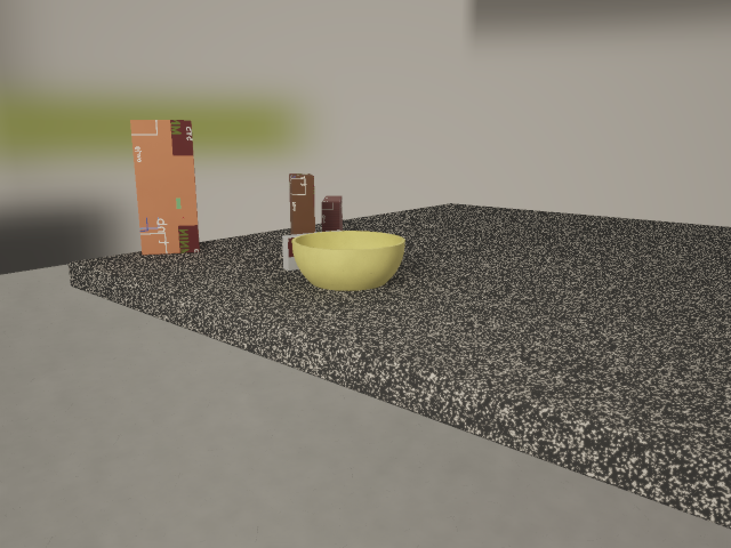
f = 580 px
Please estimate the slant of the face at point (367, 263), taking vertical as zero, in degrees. About 10 degrees.
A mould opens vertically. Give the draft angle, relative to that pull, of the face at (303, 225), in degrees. About 0 degrees.
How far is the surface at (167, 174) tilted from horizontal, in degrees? About 90 degrees.
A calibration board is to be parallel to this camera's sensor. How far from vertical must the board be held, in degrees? About 13 degrees.
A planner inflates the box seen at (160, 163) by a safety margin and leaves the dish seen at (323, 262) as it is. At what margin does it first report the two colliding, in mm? About 186 mm.
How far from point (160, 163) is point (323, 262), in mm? About 291 mm.
